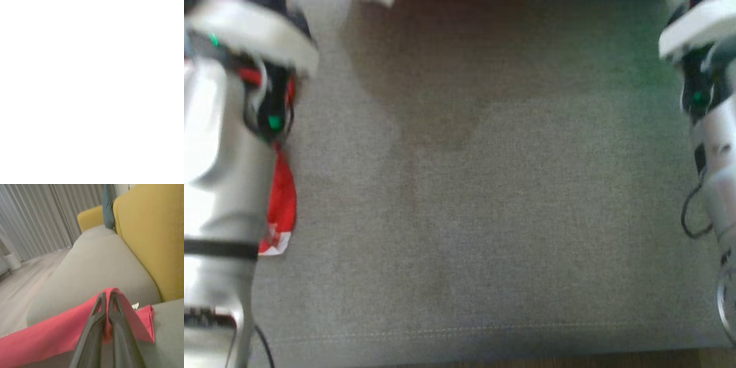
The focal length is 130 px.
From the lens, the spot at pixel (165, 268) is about 0.388 m away.
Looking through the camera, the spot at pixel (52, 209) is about 3.325 m away.
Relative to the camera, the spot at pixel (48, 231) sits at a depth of 3.551 m.
